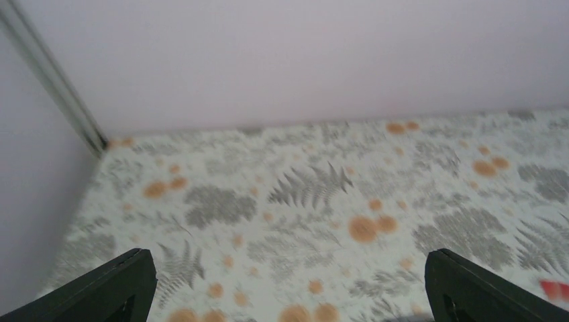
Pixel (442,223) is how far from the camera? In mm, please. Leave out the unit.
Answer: 464
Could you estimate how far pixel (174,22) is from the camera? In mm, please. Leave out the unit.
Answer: 457
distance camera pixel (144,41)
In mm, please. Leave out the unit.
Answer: 475
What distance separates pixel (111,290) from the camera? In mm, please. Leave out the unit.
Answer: 73
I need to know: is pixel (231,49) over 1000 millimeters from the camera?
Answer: no
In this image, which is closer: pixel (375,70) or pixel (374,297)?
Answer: pixel (374,297)
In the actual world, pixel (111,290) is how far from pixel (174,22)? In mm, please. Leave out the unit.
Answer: 477
